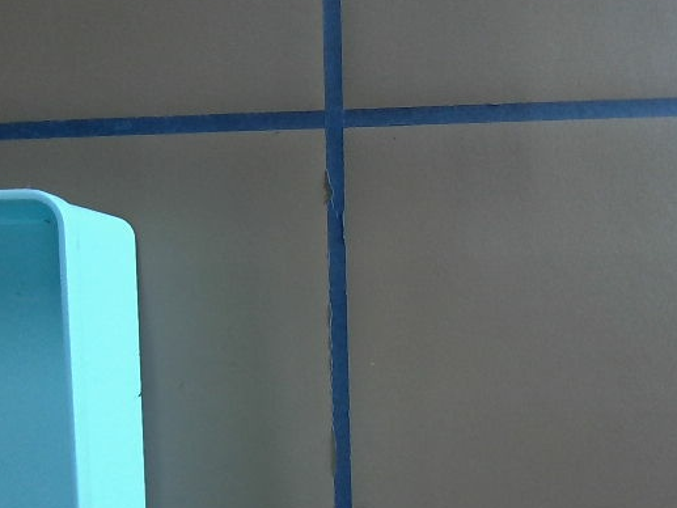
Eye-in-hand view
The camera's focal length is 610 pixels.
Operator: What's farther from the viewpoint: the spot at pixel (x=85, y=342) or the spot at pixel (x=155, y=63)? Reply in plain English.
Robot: That's the spot at pixel (x=155, y=63).
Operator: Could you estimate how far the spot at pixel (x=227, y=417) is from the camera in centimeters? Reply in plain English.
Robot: That's 35.9 centimeters.
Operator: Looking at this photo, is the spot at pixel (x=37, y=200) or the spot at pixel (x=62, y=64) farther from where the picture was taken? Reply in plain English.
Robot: The spot at pixel (x=62, y=64).
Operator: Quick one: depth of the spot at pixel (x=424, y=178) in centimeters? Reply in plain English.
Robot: Close to 35.2 centimeters.
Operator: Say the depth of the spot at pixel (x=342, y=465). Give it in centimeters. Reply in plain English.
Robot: Around 35.8 centimeters.
